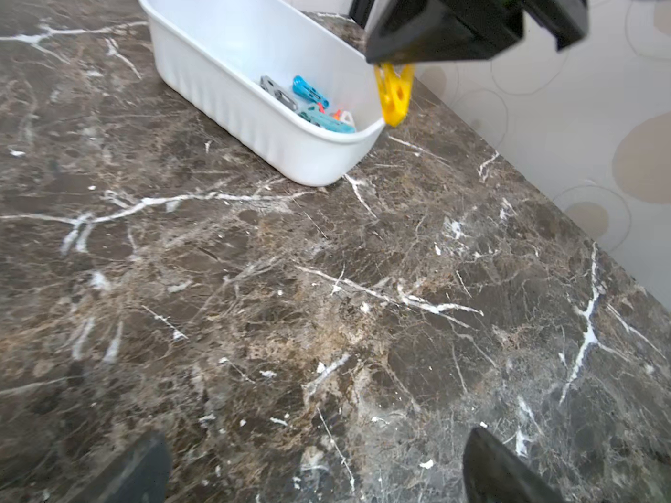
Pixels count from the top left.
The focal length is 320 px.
(1) Would you say the white storage box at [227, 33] is less than 200 millimetres from the gripper's fingertips? (yes/no)
Solution: no
(2) If you want to line up with the blue clothespin at [303, 89], is it a left or a right move?
Solution: Confirmed: left.
(3) How far must I translate sideways so my jaws align with the yellow clothespin at [396, 84]? A rough figure will do.
Solution: Something like 53 millimetres right.
(4) How far does the TCP still need to travel forward to reach the level of the blue clothespin at [303, 89]? A rough figure will do.
Solution: I'd say 358 millimetres.
(5) Please tell me if, in the camera image, the end effector must shift up or down to be aimed at the blue clothespin at [303, 89].
Solution: Go up to aim at the blue clothespin at [303, 89].
(6) Please estimate how far the yellow clothespin at [396, 84] lies ahead of the gripper tips along its pointing axis. A rough figure will do.
Solution: Approx. 170 millimetres.
